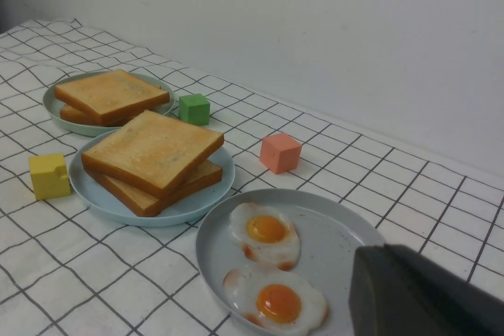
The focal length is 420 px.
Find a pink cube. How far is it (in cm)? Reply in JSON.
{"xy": [281, 147], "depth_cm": 51.1}
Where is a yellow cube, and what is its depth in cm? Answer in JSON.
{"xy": [46, 164], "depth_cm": 44.8}
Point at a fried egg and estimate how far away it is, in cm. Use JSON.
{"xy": [262, 227], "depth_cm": 42.5}
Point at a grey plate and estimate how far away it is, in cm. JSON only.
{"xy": [334, 231], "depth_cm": 44.2}
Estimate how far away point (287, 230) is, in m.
0.43
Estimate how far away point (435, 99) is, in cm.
55.2
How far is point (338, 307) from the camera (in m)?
0.36
